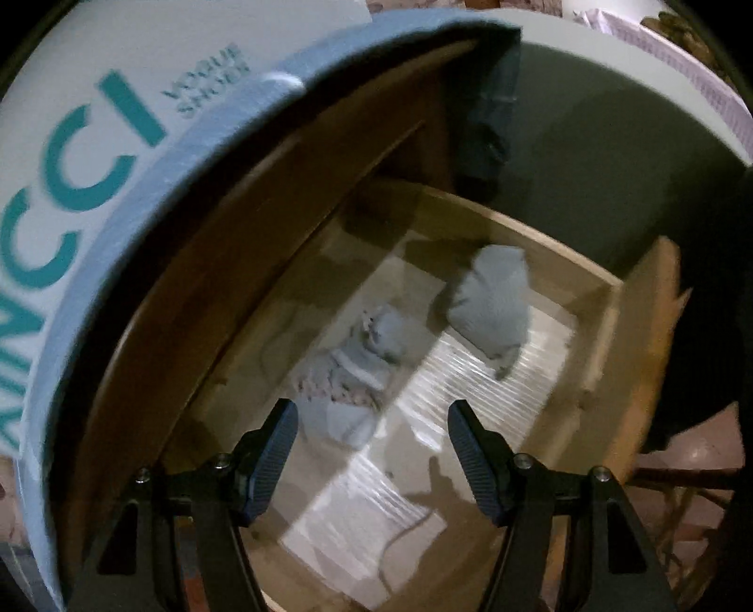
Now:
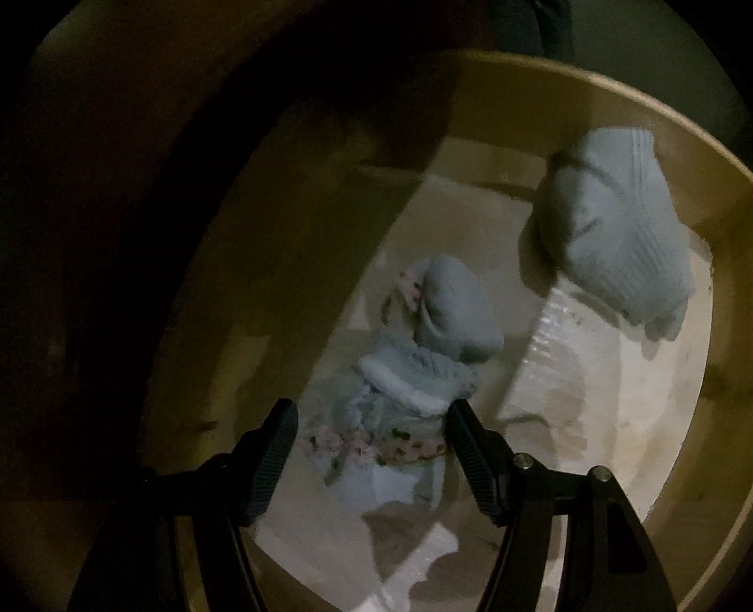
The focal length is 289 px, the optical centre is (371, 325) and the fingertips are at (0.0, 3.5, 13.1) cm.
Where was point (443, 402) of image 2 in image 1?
[370, 377]
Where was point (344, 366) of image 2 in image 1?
[321, 351]
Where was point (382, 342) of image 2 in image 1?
[346, 344]
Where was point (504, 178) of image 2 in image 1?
[436, 264]
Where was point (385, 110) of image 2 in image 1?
[376, 206]
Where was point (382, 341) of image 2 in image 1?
[346, 344]
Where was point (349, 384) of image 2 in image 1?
[323, 360]
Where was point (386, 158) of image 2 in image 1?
[370, 239]
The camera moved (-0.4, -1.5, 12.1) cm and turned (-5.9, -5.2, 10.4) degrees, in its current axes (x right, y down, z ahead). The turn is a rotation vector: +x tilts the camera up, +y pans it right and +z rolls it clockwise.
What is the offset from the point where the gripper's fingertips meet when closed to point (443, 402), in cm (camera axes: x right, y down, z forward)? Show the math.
Same point in image 1: (370, 377)
Lens distortion: small
Without the rotation = (370, 377) rotated by (5.9, 5.2, -10.4) degrees = (403, 344)
Parallax in y = 344 - 402 = -58 px
Pixels from centre = 344 - 325 = 19 px
Depth = (focal length * move down - pixels from centre * move ahead) / parallax = (289 * (-1.5) - 19 * 12.1) / (-58) = (-433.5 - 229.9) / (-58) = -663.4 / (-58) = 11.4 cm
Right of the camera: about 3.0 cm
Down from the camera: about 3.2 cm
From the fingertips = (right, down, depth) - fingertips = (3.0, 3.2, 11.4) - (0.0, 3.5, 13.1) = (3.0, -0.3, -1.7) cm
Is that point where the fingertips would close? maybe
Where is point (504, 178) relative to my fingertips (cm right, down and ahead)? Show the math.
Same point in image 1: (436, 264)
Lens distortion: too large to triangulate
Estimated depth: about 13.6 cm
Right of the camera: about 7.6 cm
Down from the camera: about -8.4 cm
From the fingertips = (right, down, depth) - fingertips = (7.6, -8.4, 13.6) - (0.0, 3.5, 13.1) = (7.6, -11.9, 0.5) cm
Is that point where the fingertips would close? no
